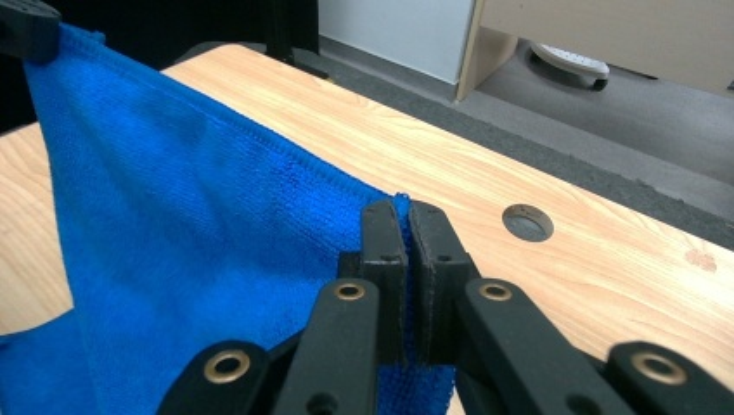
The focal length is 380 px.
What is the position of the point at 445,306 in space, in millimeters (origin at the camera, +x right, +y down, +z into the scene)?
(16, 21, 78)

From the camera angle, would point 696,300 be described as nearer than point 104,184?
No

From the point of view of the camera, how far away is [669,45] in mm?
1085

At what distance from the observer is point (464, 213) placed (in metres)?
0.380

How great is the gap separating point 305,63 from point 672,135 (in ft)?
5.176

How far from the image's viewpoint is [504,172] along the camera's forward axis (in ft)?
1.389

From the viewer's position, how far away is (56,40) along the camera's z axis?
182 millimetres

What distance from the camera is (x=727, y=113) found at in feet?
5.130

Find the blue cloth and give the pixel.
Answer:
[175,227]

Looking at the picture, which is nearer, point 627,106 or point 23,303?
point 23,303

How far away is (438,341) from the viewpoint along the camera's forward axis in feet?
0.258

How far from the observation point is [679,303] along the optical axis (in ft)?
1.033

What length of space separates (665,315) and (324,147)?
1.190 ft

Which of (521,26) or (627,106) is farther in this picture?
(627,106)

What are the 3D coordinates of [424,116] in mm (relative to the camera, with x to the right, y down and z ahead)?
(237, -364, 1515)

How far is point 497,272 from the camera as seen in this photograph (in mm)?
332

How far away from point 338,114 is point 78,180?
0.345 meters

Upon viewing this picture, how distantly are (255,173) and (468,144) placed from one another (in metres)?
0.356
